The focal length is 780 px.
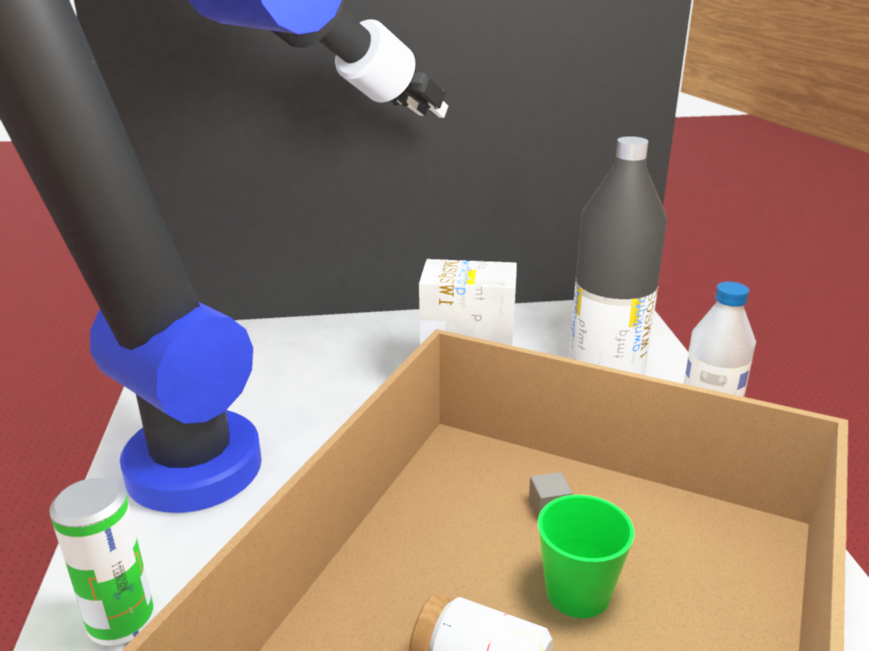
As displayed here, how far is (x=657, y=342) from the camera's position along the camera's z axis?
3.452 ft

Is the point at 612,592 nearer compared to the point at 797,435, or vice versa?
the point at 612,592

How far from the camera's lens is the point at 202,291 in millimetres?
1088

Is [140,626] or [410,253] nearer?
[140,626]

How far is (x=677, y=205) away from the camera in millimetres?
3561

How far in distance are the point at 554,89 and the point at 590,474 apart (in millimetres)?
504

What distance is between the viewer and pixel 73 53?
56.1cm

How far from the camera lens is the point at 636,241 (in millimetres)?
790

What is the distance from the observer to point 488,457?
832 millimetres

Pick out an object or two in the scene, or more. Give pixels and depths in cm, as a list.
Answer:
- can (103, 560): 58.2 cm
- block (547, 490): 73.7 cm

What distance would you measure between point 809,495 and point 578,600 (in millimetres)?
259

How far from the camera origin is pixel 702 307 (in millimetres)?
2670

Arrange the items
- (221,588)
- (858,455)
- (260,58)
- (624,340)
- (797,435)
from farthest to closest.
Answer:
(858,455) → (260,58) → (624,340) → (797,435) → (221,588)

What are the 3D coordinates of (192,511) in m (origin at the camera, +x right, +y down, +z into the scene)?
(-0.236, 0.182, 0.765)

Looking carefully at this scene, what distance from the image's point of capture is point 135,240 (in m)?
0.64

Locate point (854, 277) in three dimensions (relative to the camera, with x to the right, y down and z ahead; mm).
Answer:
(1539, -176, 2871)

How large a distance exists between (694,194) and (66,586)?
3.49 m

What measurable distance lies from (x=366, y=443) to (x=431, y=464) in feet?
0.40
